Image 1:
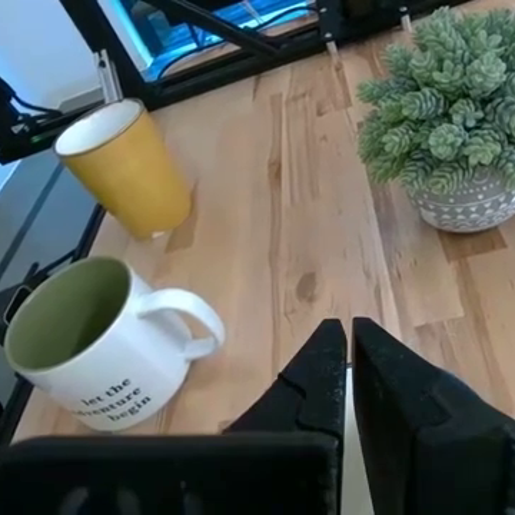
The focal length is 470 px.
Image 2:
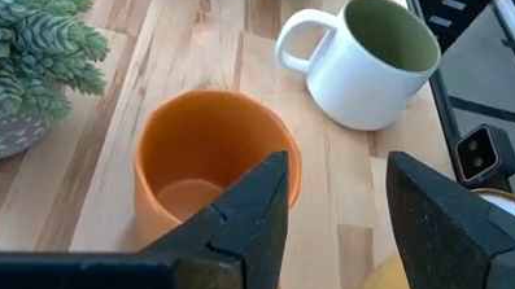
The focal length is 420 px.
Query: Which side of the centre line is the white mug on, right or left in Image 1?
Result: left
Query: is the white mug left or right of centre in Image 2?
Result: right
